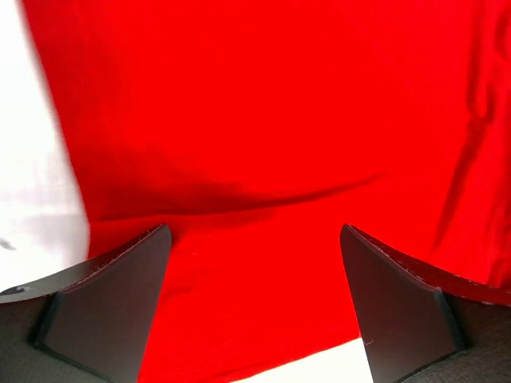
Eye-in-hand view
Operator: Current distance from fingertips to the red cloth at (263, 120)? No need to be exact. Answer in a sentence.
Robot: The Euclidean distance from the gripper fingertips to the red cloth at (263, 120) is 7cm.
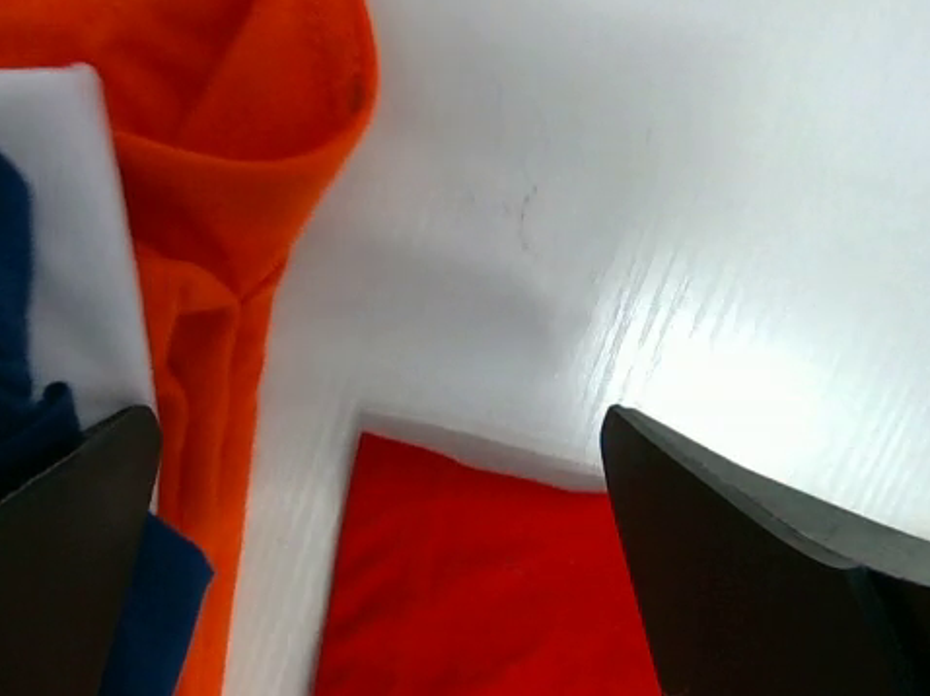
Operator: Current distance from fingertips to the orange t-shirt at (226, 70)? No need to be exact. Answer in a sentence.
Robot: The Euclidean distance from the gripper fingertips to the orange t-shirt at (226, 70) is 7cm.
